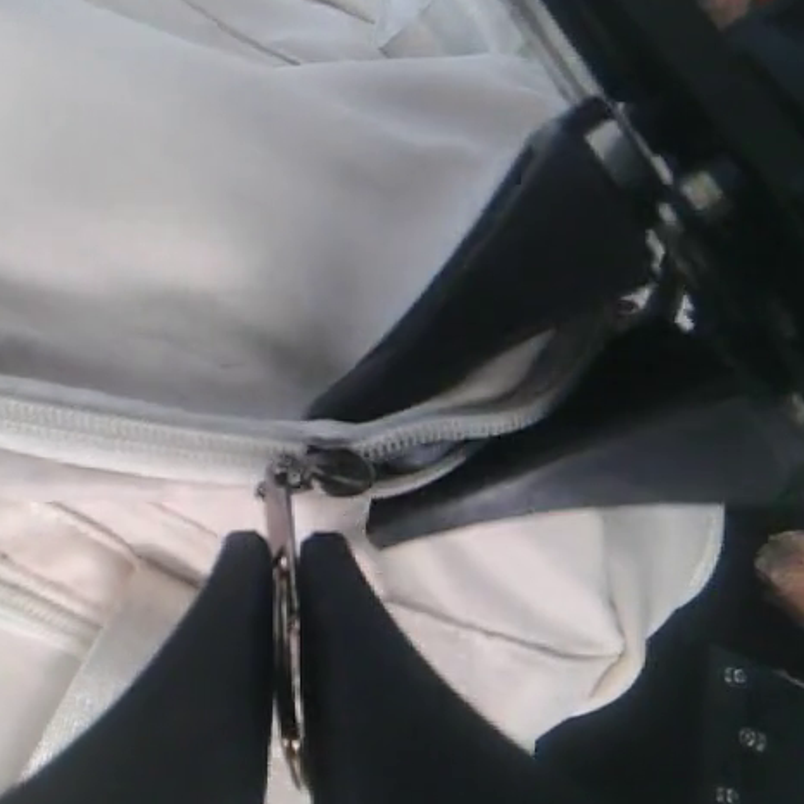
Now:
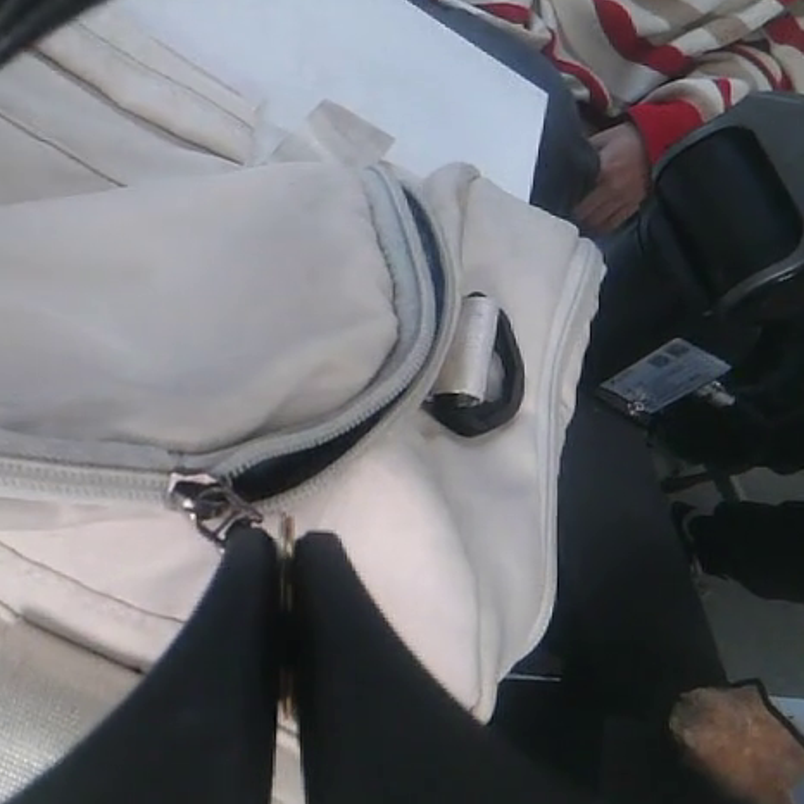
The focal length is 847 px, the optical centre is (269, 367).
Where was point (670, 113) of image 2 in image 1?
out of view
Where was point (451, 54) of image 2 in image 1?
out of view
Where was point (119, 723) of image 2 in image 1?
on the gripper
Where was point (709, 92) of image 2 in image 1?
out of view
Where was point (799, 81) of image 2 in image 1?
out of view
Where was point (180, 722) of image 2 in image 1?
on the gripper
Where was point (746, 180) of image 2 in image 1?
out of view
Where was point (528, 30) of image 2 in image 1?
out of view
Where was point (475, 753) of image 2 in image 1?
on the gripper
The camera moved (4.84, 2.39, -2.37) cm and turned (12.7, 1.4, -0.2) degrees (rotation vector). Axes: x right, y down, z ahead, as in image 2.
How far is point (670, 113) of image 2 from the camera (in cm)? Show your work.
Same point in image 1: out of view, so can't triangulate
Estimated depth ≈ 102.1 cm
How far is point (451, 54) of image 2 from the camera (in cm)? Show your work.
Same point in image 1: out of view, so can't triangulate
Estimated depth ≈ 70.6 cm
